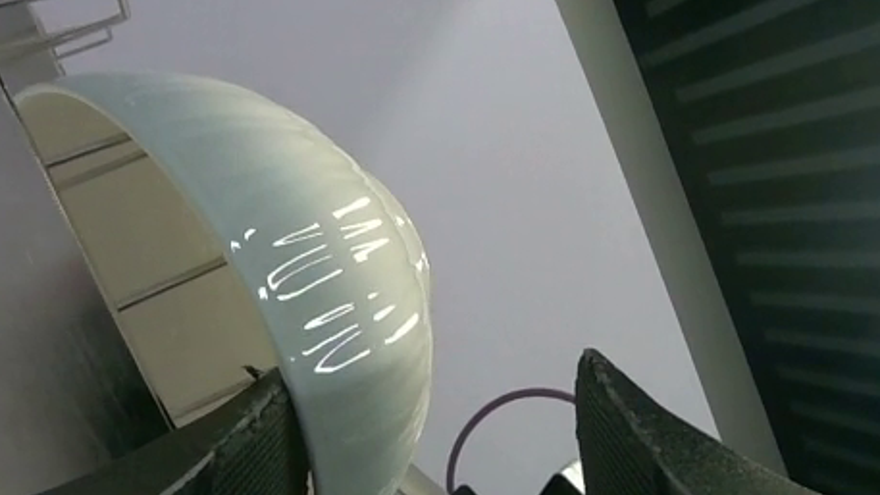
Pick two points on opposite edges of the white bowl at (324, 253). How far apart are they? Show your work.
Physical size ≈ 8.9 cm
Edge pixels: (163, 76), (396, 484)
Apparent size = √((396 − 163)² + (484 − 76)²) = 470 px
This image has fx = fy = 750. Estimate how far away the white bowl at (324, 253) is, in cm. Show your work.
Depth = focal length × physical size / apparent size = 750 × 8.9 / 470 = 14.2 cm
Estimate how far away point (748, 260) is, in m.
2.92
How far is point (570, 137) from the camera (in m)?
0.99
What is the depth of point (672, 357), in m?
1.06
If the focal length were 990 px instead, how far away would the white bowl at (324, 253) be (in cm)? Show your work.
Depth = focal length × physical size / apparent size = 990 × 8.9 / 470 = 18.7 cm
